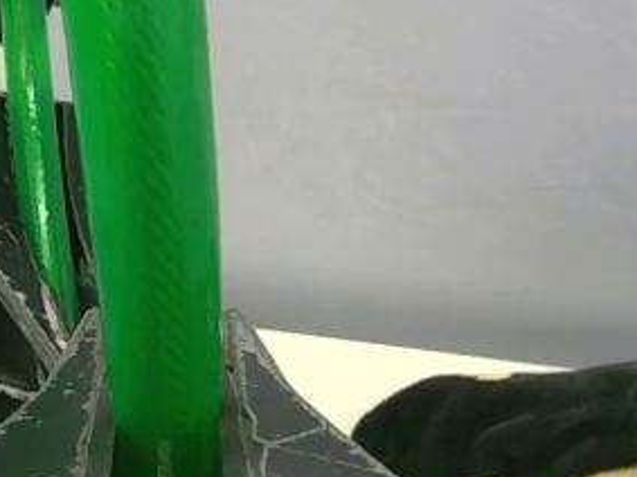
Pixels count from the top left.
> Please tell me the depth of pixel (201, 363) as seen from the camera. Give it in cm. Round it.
Roughly 10 centimeters.
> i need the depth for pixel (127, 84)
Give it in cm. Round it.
Roughly 8 centimeters.
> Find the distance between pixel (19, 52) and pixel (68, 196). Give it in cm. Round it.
Roughly 4 centimeters.
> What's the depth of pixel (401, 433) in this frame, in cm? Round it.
Roughly 67 centimeters.
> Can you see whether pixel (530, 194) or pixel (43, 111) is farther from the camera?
Pixel (530, 194).
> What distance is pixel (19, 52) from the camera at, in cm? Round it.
Roughly 25 centimeters.
